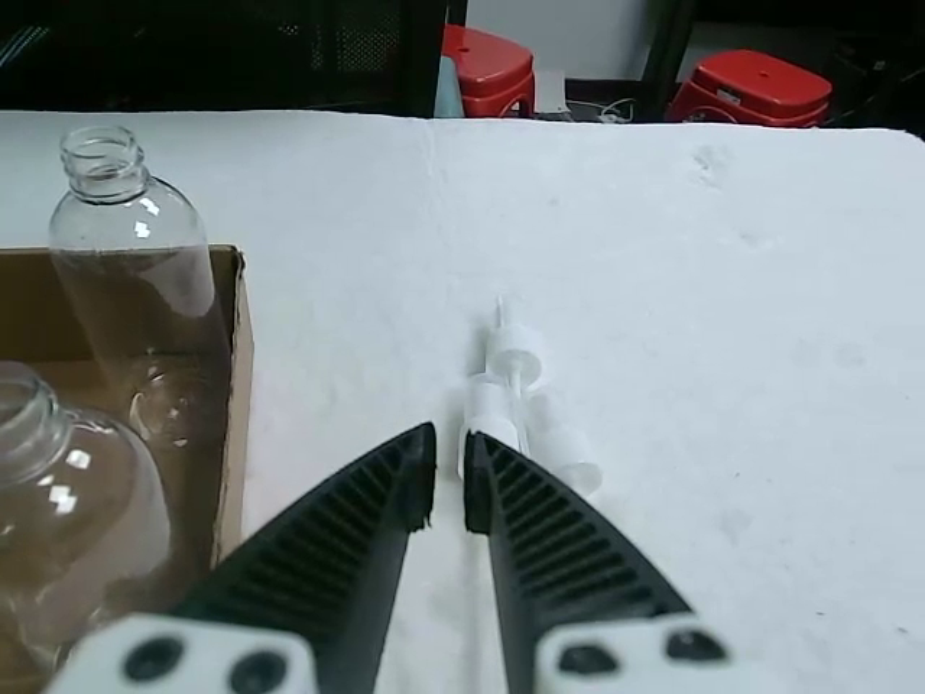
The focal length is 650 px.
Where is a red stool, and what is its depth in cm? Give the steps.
Position in the image: (749, 87)
Endpoints: (684, 84), (830, 92)
Size in the image = sqrt((830 - 684)^2 + (92 - 84)^2) = 146 px
Actual size ≈ 34.6 cm
Depth = focal length * actual size / size in the image = 650 * 34.6 / 146 = 154.0 cm
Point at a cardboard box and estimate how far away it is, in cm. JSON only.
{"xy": [39, 328], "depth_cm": 25.8}
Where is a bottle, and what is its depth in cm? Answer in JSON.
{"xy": [130, 249], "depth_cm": 18.7}
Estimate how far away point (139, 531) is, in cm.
14.6
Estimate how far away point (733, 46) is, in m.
2.199
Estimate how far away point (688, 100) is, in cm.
166.0
